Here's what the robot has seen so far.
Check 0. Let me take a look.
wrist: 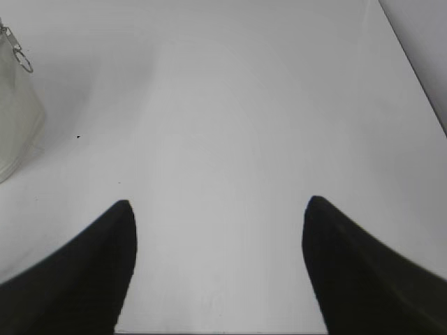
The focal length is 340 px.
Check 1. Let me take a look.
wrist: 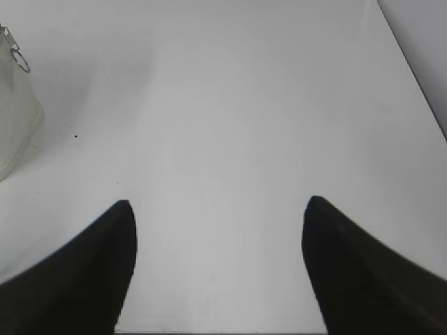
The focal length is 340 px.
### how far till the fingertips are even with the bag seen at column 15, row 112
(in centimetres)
The bag seen at column 15, row 112: 25.2 cm.

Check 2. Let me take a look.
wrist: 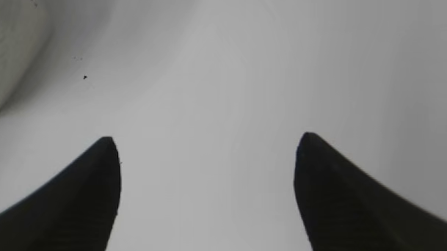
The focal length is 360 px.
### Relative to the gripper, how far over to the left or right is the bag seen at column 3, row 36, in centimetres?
Around 14.9 cm to the left.

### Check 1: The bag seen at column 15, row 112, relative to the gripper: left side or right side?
Left.

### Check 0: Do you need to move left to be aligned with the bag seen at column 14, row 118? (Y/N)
Y.

